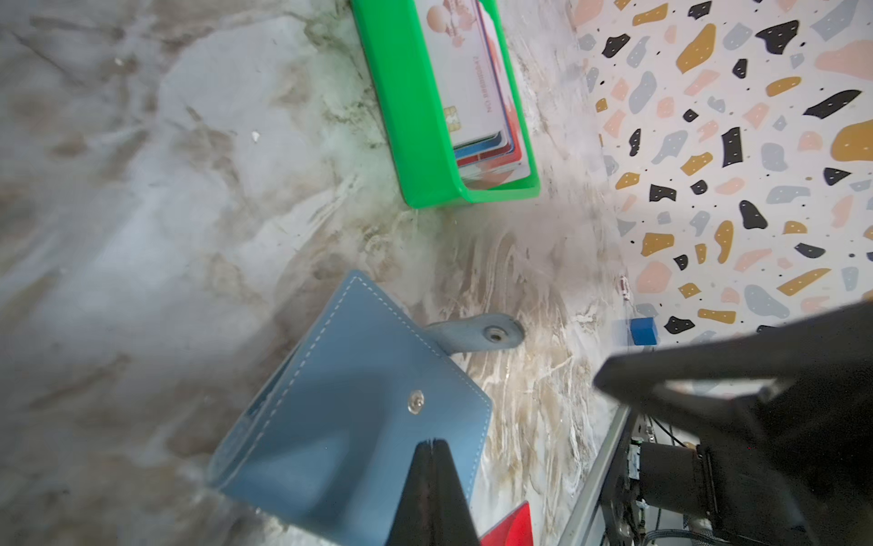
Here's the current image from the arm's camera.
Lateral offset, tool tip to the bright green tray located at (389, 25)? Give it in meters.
left 0.019
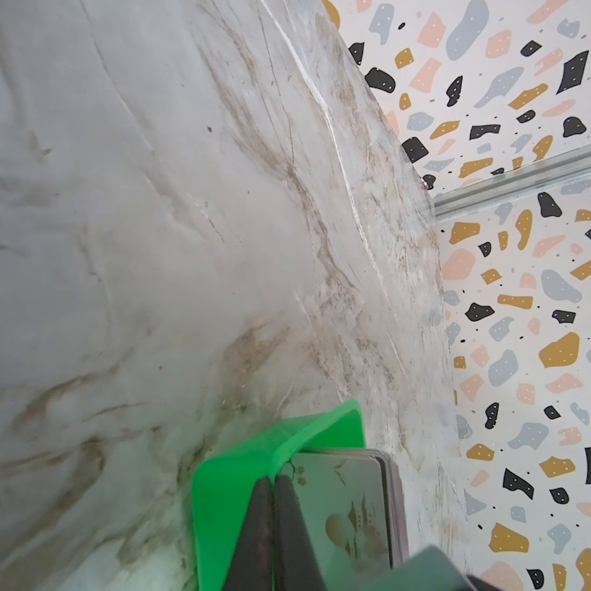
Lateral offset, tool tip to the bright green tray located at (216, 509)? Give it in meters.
left 0.019
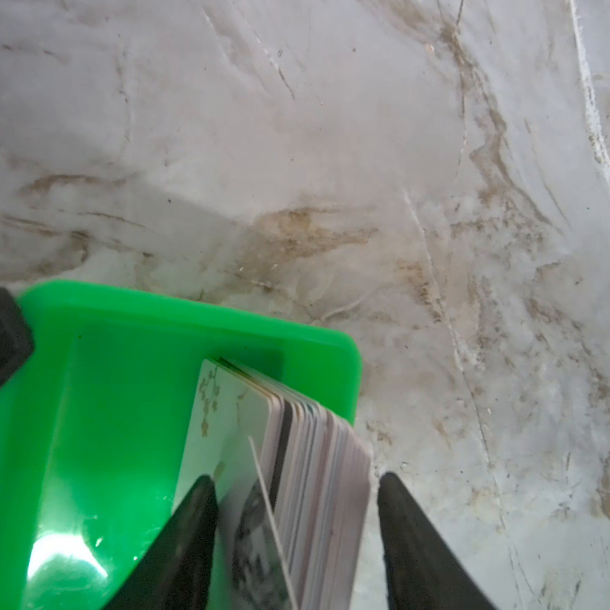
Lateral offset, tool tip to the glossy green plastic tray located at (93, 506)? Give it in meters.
left 0.071
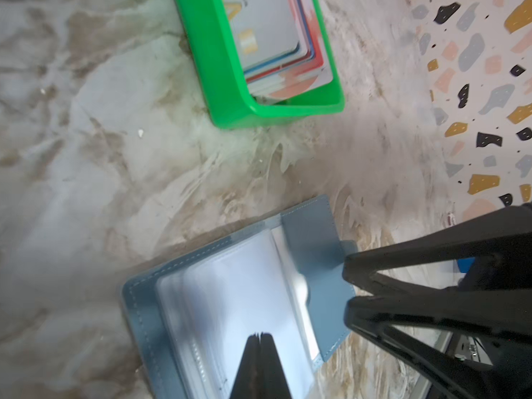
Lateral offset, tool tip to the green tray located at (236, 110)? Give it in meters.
left 0.011
